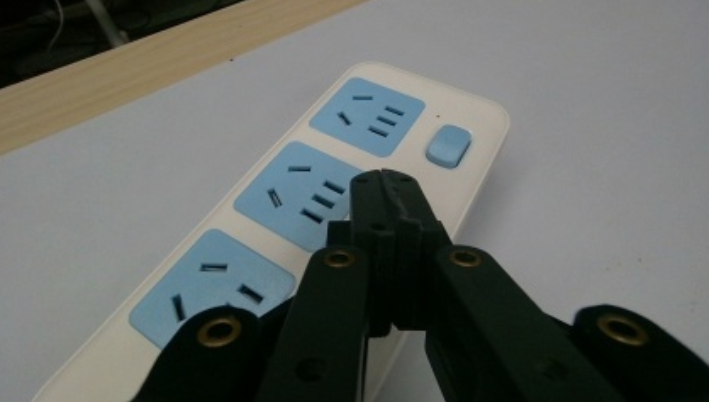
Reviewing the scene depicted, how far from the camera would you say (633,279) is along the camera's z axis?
0.434ft

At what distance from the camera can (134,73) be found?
0.238 m

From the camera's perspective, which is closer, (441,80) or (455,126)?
(455,126)

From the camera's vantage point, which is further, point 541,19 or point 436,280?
point 541,19

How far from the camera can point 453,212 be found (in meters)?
0.117

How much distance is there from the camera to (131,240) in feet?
0.483

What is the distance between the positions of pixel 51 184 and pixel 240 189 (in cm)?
10.7

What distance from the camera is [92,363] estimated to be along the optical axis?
0.093 meters

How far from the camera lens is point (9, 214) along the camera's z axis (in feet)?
0.512

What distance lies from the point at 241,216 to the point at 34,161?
5.16 inches

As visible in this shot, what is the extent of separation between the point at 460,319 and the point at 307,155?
8.4cm

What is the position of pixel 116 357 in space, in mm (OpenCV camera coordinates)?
(-61, 40, 93)

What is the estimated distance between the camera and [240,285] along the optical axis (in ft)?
0.339

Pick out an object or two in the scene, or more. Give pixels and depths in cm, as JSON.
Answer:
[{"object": "power strip", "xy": [470, 167], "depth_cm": 12.7}, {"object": "small blue switch", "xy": [448, 145], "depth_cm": 13.0}]

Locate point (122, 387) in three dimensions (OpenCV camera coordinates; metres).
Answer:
(-0.057, 0.046, 0.089)

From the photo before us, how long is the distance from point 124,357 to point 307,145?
0.083 meters

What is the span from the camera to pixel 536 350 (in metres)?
0.053

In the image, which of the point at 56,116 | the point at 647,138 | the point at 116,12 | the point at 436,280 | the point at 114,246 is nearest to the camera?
the point at 436,280
